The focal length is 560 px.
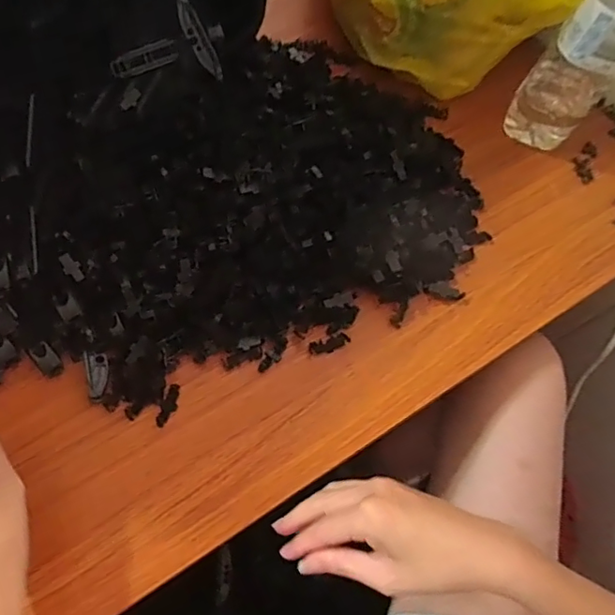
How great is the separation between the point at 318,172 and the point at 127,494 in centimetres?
29.8

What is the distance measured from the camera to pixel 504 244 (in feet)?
1.843

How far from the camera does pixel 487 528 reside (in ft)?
1.175

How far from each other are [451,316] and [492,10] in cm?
28.5

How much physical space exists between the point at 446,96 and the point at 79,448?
1.615 ft

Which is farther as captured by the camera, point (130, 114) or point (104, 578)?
point (130, 114)

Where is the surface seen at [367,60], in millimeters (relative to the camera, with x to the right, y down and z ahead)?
(58, -254, 595)

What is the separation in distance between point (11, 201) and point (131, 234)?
4.20 inches

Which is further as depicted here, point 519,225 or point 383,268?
point 519,225

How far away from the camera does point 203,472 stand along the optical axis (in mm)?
424

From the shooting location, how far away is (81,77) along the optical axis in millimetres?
497

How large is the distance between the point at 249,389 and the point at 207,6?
15.34 inches

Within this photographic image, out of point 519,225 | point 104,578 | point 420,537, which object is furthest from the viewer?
point 519,225

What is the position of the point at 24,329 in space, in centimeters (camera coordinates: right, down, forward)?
(-22.8, 1.7, 42.5)

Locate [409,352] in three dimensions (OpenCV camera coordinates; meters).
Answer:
(0.083, 0.038, 0.496)

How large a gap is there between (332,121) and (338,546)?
348mm

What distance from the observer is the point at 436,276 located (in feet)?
1.701

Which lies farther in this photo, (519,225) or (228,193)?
(519,225)

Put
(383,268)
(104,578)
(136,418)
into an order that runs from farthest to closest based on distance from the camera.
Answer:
(383,268) > (136,418) > (104,578)

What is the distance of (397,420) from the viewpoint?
0.469 meters

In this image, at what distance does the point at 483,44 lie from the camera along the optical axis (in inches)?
22.52

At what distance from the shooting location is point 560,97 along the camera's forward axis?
58.2 cm

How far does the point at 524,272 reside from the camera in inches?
21.63
